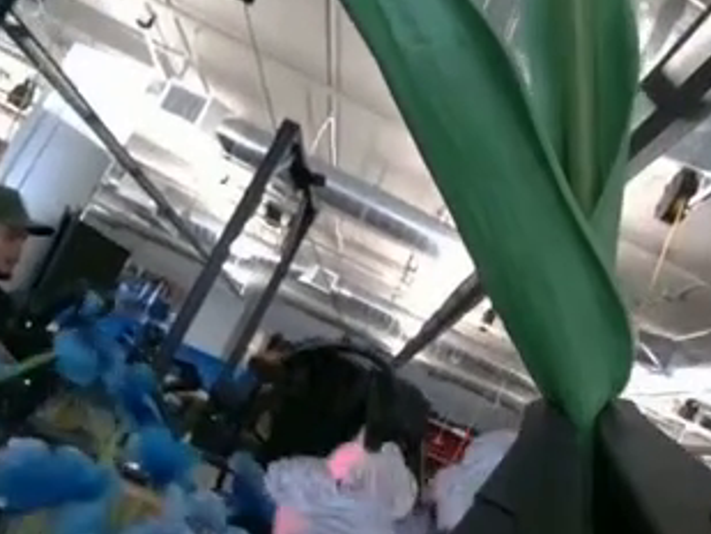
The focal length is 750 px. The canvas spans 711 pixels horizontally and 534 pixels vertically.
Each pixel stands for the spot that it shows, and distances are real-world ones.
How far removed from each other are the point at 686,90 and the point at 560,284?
2.020 m

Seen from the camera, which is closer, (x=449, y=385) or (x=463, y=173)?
(x=463, y=173)

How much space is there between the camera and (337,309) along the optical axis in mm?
5278

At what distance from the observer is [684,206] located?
3353 millimetres

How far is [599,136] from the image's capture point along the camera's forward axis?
0.332 ft

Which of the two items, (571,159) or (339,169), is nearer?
(571,159)

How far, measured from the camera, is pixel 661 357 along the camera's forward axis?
16.259ft

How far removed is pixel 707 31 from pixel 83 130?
15.723ft

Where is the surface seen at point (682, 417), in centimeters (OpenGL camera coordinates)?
(233.4, -107.7, -498.2)

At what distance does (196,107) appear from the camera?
18.480 ft

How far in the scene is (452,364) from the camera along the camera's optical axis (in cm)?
504.6

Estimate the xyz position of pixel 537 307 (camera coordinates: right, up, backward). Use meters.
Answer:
(0.025, -0.005, -0.100)

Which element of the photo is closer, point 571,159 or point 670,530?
point 670,530

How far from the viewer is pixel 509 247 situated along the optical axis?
0.100 meters

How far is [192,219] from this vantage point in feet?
18.305

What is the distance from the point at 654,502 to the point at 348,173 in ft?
17.259

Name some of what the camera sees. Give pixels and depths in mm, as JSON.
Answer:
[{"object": "stalk", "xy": [583, 164], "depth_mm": 101}]

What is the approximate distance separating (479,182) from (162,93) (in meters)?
5.845
